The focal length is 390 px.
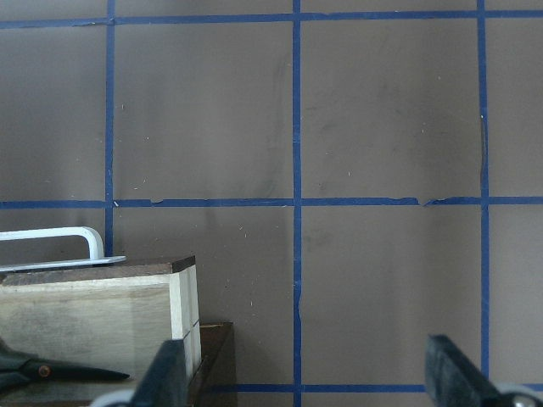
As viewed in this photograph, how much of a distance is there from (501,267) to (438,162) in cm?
15.5

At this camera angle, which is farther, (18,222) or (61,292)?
(18,222)

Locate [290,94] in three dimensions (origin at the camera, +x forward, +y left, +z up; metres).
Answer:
(0.505, -0.023, 0.141)

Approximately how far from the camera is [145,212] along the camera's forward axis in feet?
1.669

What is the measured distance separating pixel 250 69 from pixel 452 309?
0.400 meters

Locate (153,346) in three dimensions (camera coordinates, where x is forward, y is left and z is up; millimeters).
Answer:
(381, 115, -137)

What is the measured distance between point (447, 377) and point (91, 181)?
48.9 centimetres

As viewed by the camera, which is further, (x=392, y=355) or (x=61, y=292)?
(x=392, y=355)

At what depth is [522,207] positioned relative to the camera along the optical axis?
1.635ft

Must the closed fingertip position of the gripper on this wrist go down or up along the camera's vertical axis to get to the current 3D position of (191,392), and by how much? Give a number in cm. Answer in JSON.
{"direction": "down", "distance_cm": 9.3}

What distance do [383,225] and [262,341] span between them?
0.214 metres

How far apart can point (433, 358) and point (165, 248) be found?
41.8 cm

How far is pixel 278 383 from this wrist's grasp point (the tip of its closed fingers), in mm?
383

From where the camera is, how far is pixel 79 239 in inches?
20.08

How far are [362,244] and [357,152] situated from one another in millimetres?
118

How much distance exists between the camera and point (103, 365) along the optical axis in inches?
14.93

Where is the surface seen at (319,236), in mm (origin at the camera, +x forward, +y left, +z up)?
(504, -60, -41)

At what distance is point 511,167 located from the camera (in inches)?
19.64

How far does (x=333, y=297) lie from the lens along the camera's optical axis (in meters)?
0.503

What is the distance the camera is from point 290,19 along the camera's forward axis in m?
0.505

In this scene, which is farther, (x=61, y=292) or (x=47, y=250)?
(x=47, y=250)

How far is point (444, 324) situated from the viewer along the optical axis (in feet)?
1.639

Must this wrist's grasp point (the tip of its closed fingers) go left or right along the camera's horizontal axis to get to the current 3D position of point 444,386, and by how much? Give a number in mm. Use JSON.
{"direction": "right", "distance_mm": 44}

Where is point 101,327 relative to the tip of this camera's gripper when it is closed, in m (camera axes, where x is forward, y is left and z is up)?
(0.224, 0.179, -0.062)

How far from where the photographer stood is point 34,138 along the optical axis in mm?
512
